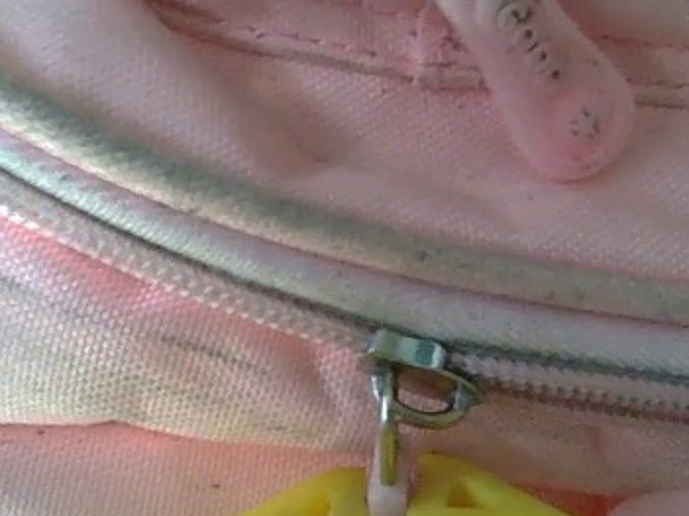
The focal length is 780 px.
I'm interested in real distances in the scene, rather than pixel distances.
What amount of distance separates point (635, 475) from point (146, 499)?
58mm

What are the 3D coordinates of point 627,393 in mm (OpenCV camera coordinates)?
(32, 15, 87)

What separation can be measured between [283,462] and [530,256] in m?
0.04

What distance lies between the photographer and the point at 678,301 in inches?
3.38

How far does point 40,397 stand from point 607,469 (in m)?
0.07

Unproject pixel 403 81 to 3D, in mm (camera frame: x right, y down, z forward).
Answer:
(8, -22, 97)

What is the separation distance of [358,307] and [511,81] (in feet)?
0.11

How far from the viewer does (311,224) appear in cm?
8.4

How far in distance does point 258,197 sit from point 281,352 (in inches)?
0.69

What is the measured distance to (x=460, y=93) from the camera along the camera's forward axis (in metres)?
0.10

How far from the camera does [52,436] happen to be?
0.313 ft

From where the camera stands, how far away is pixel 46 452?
9.4 centimetres

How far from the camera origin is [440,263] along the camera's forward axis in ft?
0.28

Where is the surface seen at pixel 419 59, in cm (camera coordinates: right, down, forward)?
(1.0, -2.5, 9.8)

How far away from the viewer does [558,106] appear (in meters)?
0.09

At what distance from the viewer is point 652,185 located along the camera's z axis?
9.6 centimetres

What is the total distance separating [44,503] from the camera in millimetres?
92
